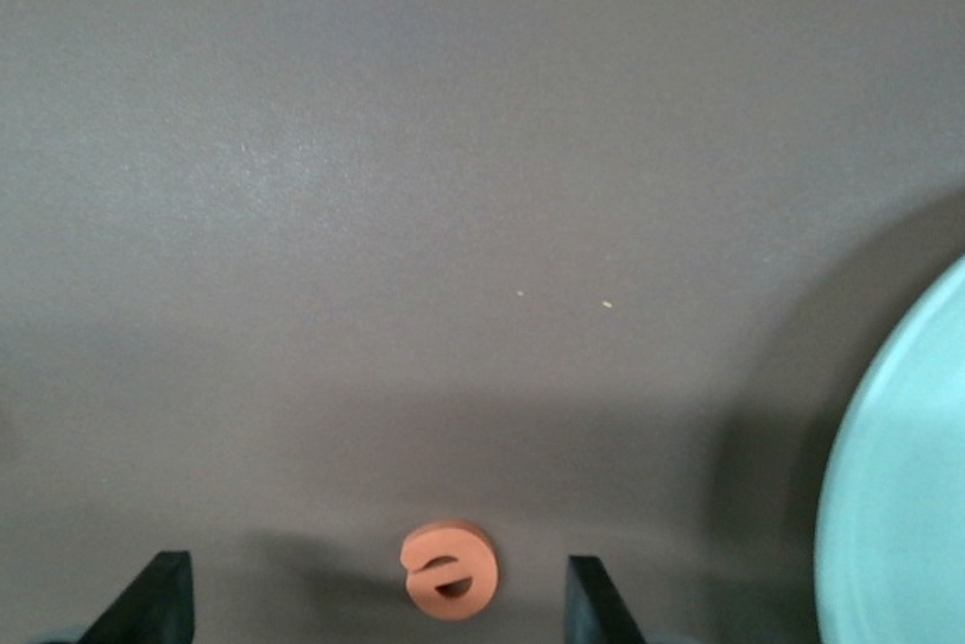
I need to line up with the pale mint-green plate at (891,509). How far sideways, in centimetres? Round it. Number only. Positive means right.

+13

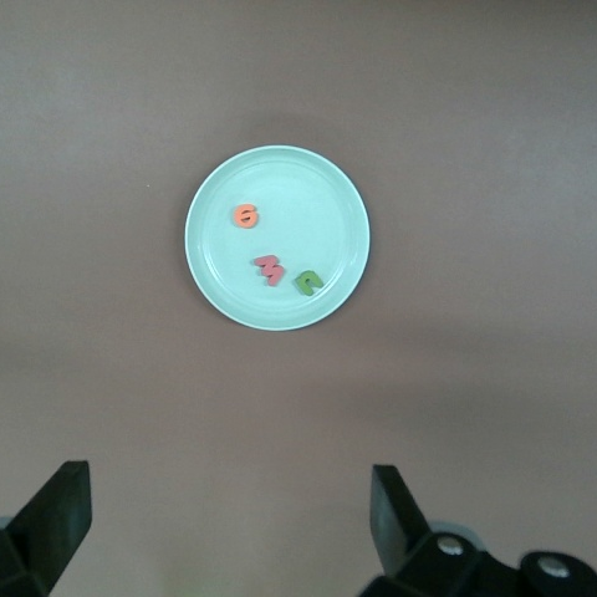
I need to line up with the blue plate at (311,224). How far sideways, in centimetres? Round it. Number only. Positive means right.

+6

